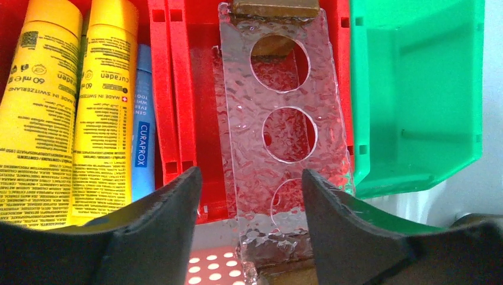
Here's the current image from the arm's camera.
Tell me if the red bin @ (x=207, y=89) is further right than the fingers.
no

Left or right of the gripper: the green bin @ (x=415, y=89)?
In the photo, the green bin @ (x=415, y=89) is found to the right of the gripper.

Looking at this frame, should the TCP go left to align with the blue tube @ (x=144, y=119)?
yes

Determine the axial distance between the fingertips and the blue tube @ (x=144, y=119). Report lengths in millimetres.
In the pointing direction, the distance still to close between the jaws and the blue tube @ (x=144, y=119) is 49 millimetres.

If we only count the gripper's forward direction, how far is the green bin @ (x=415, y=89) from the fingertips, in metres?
The approach-axis offset between the TCP and the green bin @ (x=415, y=89) is 0.123 metres.

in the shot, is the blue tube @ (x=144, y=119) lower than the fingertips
No.

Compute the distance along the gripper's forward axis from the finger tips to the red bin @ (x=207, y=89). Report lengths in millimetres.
The axial distance from the jaws to the red bin @ (x=207, y=89) is 100 millimetres.

